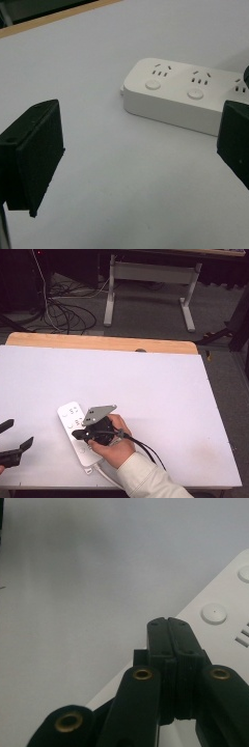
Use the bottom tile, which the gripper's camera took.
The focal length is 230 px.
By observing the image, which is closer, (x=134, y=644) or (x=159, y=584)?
(x=134, y=644)

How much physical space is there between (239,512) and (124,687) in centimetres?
26.3

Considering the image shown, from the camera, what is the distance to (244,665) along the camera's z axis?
116mm

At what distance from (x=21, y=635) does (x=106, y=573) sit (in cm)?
9.1

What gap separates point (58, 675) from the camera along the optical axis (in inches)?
6.46

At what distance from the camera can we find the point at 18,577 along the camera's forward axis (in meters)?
0.227

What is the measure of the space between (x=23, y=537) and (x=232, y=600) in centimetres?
23.4

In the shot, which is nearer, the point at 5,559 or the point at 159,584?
the point at 159,584

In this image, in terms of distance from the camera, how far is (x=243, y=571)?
150 mm

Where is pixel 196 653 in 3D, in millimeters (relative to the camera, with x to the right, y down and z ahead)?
(23, 10, 72)

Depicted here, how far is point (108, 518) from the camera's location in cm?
26.7

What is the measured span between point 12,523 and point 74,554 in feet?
0.349

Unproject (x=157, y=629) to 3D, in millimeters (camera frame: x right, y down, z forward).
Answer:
(14, 3, 92)

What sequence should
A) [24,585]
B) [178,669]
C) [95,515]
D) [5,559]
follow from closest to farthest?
[178,669], [24,585], [5,559], [95,515]

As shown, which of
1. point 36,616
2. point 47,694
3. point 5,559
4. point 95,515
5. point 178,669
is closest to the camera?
point 178,669

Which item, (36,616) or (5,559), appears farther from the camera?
(5,559)

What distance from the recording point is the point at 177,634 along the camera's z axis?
85 mm

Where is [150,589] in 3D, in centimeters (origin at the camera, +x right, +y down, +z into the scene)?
(2.3, -2.9, 19.8)

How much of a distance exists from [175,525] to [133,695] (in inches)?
9.05

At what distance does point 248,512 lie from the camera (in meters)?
0.243

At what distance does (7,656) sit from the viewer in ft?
0.585

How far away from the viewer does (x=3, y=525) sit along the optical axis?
11.14 inches

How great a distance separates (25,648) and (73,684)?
51 mm
